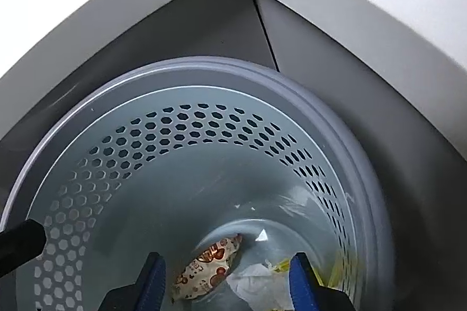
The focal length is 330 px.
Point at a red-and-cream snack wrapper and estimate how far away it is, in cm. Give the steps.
Pixel: (206, 263)
Endpoints: (196, 257), (220, 282)
Span in pixels = sqrt((220 - 196)^2 + (282 - 257)^2) = 35 px
Physical span: about 4.2 cm
Depth = focal length * physical span / span in pixels = 330 * 4.2 / 35 = 39.6 cm
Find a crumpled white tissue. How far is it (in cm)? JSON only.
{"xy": [256, 285], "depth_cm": 35.7}
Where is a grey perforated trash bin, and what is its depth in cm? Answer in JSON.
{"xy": [98, 166], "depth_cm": 25.9}
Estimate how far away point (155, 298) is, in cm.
9.8
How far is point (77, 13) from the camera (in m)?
0.163
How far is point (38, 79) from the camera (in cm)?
18.2
